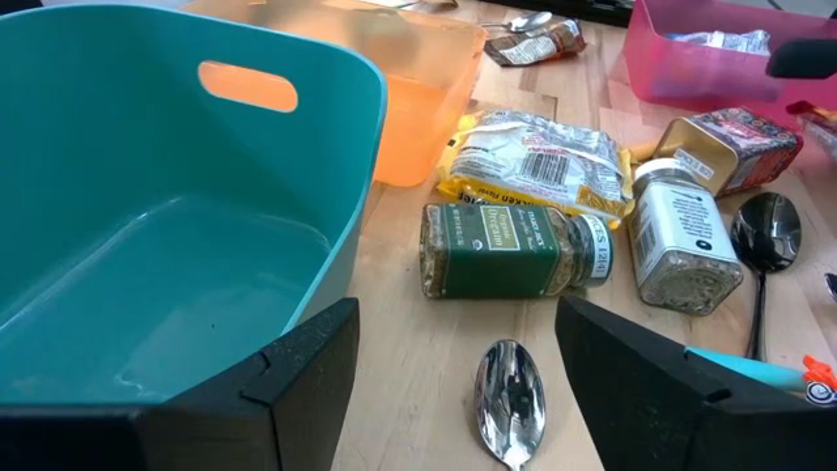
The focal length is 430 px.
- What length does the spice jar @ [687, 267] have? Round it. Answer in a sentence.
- The real-world length of the spice jar @ [687, 267] comes to approximately 4 inches.
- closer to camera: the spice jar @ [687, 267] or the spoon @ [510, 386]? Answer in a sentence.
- Comparing how far the spice jar @ [687, 267] and the spoon @ [510, 386] are from the camera, the nearer is the spoon.
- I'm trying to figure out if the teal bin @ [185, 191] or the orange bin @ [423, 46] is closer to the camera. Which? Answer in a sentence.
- Depth-wise, of the teal bin @ [185, 191] and the orange bin @ [423, 46], the nearer is the teal bin.
